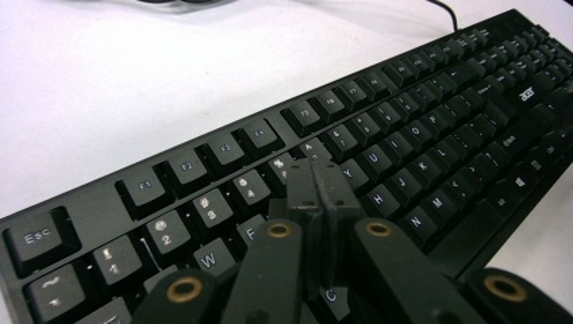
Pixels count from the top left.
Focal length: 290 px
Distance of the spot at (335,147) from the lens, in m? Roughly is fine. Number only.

0.15

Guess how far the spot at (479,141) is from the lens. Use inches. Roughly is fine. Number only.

7

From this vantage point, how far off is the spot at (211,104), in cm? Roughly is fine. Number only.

18

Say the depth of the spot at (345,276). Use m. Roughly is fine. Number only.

0.08

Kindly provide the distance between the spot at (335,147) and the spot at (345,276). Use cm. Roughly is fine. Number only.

8

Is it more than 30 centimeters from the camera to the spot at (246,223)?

No.

